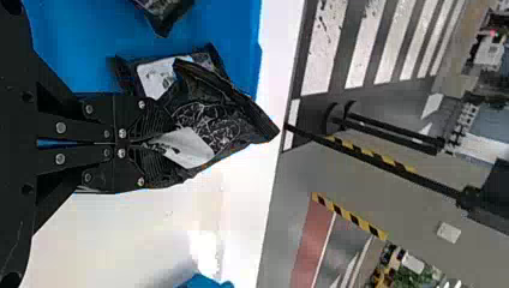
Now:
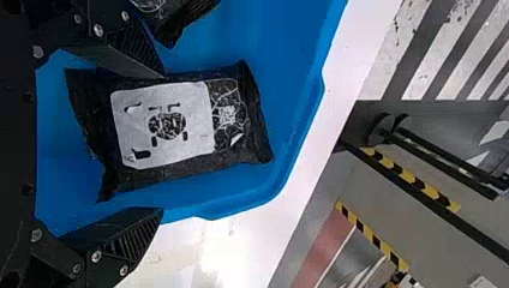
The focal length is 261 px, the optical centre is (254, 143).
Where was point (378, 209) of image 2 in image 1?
[349, 189]
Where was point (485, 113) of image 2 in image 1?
[418, 89]
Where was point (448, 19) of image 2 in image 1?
[365, 15]
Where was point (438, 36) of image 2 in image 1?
[361, 30]
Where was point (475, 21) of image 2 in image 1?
[387, 13]
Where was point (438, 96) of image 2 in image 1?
[376, 81]
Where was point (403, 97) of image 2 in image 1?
[347, 86]
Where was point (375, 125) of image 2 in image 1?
[327, 115]
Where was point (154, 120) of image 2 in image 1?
[164, 80]
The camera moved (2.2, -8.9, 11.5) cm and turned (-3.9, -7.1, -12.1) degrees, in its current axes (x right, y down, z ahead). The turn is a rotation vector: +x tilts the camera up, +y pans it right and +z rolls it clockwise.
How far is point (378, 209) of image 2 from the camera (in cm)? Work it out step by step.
Same point in image 1: (349, 189)
Lens distortion: small
Without the rotation = (349, 189) rotated by (3.9, 7.1, 12.1) degrees = (375, 196)
Disparity in y = 196 - 209 = -13 px
Pixels from centre = 196 - 143 = 53 px
Depth = (focal length · move down - pixels from centre · move ahead) / disparity = (261 · (-8.9) - 53 · 11.5) / (-13) = (-2322.9 - 609.5) / (-13) = -2932.4 / (-13) = 225.6 cm
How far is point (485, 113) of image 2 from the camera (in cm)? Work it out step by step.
Same point in image 1: (418, 89)
Lens distortion: small
Without the rotation = (418, 89) rotated by (3.9, 7.1, 12.1) degrees = (480, 108)
Disparity in x = 480 - 485 = -5 px, too small to triangulate
Depth by eye ≈ 406.3 cm
